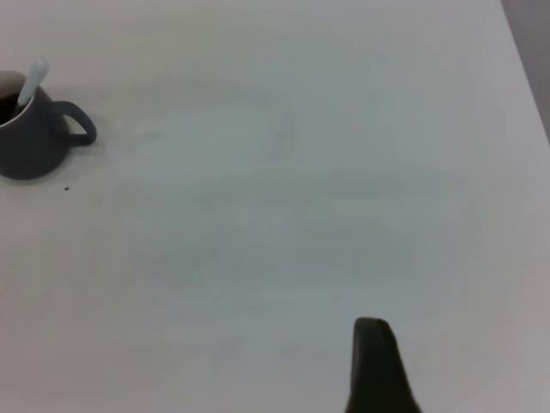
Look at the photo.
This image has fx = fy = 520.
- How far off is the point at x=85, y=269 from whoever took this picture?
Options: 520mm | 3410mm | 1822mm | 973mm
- 520mm
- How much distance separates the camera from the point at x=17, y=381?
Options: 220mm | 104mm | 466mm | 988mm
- 466mm
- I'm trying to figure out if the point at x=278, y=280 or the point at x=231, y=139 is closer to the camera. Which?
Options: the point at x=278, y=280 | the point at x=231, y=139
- the point at x=278, y=280
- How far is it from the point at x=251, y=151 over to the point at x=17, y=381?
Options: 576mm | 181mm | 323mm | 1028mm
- 323mm
